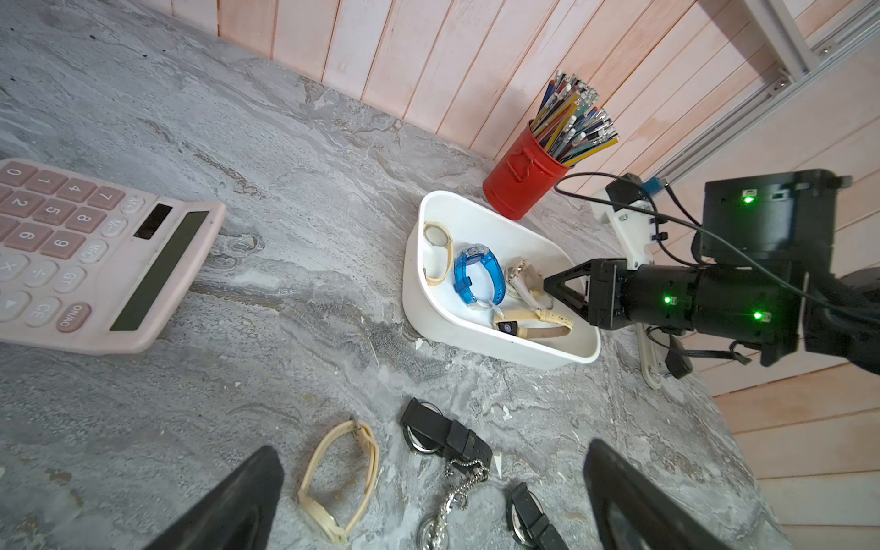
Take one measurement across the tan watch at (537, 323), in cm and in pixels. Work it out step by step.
Physical size ≈ 8.5 cm
Opposite edges: (493, 325), (572, 323)
Apparent size = sqrt((572 - 493)^2 + (325 - 323)^2) = 79 px
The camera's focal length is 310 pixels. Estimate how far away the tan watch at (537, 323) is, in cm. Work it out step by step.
Distance = focal length * physical size / apparent size = 310 * 8.5 / 79 = 33.4 cm
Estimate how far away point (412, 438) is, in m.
0.260
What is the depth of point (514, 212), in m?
0.503
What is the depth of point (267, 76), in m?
0.398
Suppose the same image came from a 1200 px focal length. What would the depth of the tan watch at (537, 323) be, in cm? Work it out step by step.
Distance = focal length * physical size / apparent size = 1200 * 8.5 / 79 = 129.1 cm
